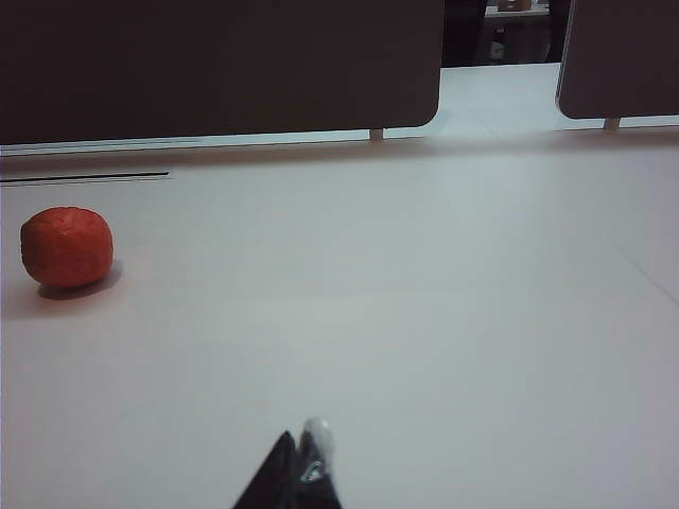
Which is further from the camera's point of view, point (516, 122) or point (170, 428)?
point (516, 122)

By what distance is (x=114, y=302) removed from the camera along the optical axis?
41.6 centimetres

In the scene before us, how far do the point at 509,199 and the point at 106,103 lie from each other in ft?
2.062

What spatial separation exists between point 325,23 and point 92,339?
1.839 feet

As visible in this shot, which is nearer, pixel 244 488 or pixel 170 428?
pixel 244 488

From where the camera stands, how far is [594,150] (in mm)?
730

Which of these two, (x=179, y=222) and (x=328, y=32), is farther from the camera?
(x=328, y=32)

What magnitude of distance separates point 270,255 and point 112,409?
21.1 centimetres

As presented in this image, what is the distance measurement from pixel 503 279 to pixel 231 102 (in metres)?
0.542

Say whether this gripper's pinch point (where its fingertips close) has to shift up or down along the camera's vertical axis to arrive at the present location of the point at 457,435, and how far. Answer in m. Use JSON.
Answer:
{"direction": "down", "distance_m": 0.069}

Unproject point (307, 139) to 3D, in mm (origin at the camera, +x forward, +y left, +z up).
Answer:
(837, 67, 197)

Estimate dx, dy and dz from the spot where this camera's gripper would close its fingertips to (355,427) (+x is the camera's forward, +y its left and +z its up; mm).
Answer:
(192, -15, -67)

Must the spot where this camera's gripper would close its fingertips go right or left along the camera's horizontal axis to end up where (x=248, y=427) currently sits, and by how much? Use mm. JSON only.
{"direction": "left", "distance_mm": 49}

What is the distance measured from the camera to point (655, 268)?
1.423ft

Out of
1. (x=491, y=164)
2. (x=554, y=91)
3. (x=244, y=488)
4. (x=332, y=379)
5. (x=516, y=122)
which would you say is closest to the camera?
(x=244, y=488)

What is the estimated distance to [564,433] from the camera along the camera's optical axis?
28.1cm

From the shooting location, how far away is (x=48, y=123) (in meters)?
0.782

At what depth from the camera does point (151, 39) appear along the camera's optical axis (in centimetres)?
72.1

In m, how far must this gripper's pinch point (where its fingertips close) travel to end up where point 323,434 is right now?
0.202

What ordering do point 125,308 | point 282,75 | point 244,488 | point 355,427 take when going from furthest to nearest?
point 282,75, point 125,308, point 355,427, point 244,488

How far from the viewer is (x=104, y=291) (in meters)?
0.434

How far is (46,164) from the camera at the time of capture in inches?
30.01

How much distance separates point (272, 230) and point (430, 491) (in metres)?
0.339

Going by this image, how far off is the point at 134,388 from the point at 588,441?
284mm

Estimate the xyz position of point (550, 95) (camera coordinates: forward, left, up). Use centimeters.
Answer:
(106.7, -45.0, 34.5)

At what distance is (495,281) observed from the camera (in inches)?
16.66

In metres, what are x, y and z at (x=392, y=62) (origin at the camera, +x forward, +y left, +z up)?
(0.754, -0.072, 0.298)
